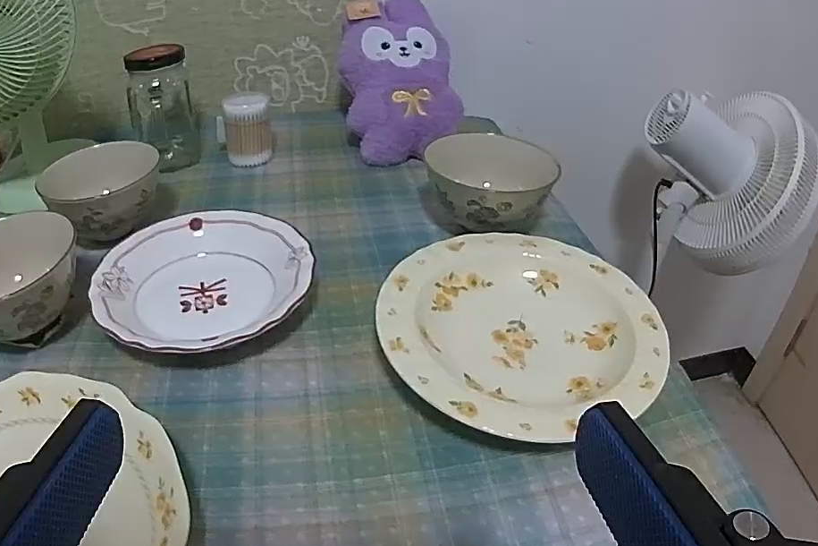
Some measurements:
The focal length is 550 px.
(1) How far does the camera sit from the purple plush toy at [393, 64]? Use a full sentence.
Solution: The distance between the camera and the purple plush toy at [393, 64] comes out to 597mm.
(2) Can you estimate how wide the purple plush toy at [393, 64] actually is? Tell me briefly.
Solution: The purple plush toy at [393, 64] is approximately 120mm in width.
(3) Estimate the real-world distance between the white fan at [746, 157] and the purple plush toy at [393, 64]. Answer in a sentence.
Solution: The direct distance between the white fan at [746, 157] and the purple plush toy at [393, 64] works out to 498mm.
